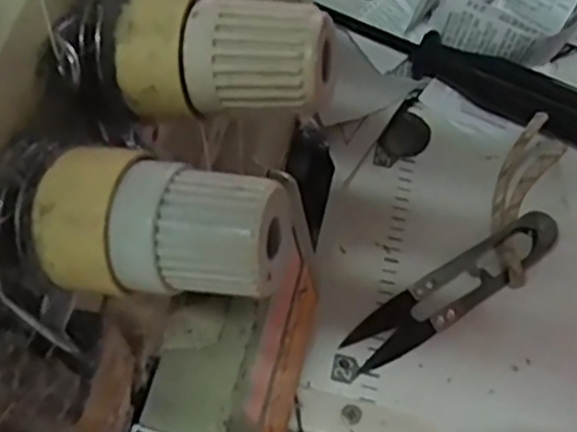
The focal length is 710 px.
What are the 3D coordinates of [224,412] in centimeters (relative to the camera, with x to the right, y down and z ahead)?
(-1.6, 4.9, 17.7)

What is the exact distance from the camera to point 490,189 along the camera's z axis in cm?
31.2

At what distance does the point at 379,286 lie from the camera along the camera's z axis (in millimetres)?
295

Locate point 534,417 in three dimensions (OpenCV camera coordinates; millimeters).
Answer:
(93, 77, 272)

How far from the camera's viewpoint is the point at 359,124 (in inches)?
12.74

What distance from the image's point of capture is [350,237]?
0.30 meters

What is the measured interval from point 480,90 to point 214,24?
23.0 cm

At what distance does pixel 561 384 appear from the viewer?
27.8cm

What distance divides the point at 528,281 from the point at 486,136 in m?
0.07

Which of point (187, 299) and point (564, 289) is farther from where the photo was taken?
point (564, 289)

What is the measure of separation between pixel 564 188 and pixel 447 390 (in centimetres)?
10.7

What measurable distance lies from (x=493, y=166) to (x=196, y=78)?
22.8 centimetres

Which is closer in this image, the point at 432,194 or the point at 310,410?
the point at 310,410

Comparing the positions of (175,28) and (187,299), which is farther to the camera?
(187,299)

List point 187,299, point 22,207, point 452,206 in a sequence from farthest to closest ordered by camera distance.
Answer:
point 452,206 > point 187,299 > point 22,207

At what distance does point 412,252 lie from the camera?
0.30 meters

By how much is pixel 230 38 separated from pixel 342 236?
19.6 centimetres

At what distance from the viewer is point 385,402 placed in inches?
10.73

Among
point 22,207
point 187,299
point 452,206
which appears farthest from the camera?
point 452,206

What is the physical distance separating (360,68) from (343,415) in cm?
16.3

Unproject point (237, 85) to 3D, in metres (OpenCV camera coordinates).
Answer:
(-0.008, -0.021, 0.115)

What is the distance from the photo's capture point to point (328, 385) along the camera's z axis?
0.902 feet

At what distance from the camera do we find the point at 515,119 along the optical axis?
0.33m
